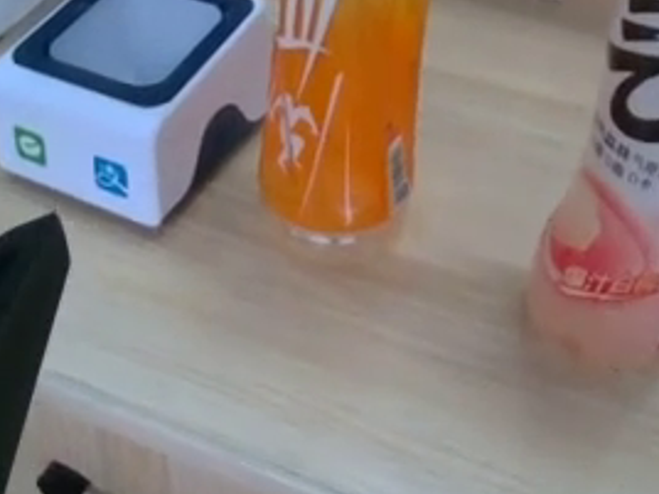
Operator: What distance is there between the surface at x=465, y=377 and the surface at x=630, y=325? (Unit: centimetres) Tell me briefly.
Robot: 7.3 cm or so.
Operator: What distance is there between the surface at x=647, y=104 and the surface at x=586, y=283? (Unit: centimetres) Tell me briefly.
Robot: 8.0 cm or so.
Operator: What distance is there between the surface at x=488, y=333 and the surface at x=195, y=411? (Unit: centimetres) Tell me briefly.
Robot: 13.0 cm or so.
Operator: The surface at x=488, y=333 — depth? (Unit: centimetres) Tell me briefly.
Robot: Around 35.1 cm.
Operator: For this photo, is the surface at x=195, y=411 or the surface at x=569, y=79 closer to the camera? Answer in a sentence.
Robot: The nearer one is the surface at x=195, y=411.
Operator: Give the depth of the surface at x=586, y=283 relative to the camera. (Unit: centimetres) Answer in a sentence.
Robot: I'd say 29.4 cm.
Operator: Which is nearer to us in this shot, the surface at x=465, y=377 or the surface at x=647, y=104? Answer in a sentence.
Robot: The surface at x=647, y=104 is closest.
Operator: Checking: how far is the surface at x=630, y=325 from my camera right now? (Unit: centimetres) Tell me briefly.
Robot: About 29.2 cm from the camera.
